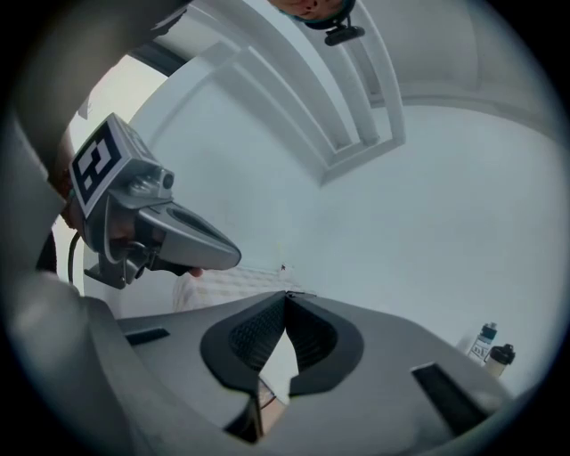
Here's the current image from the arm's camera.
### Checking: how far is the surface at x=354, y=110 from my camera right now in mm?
The surface at x=354, y=110 is at a depth of 636 mm.

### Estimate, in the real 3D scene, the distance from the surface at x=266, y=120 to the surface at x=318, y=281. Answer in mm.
Taking depth into account, the surface at x=266, y=120 and the surface at x=318, y=281 are 927 mm apart.

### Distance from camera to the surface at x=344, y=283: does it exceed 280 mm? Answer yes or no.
yes

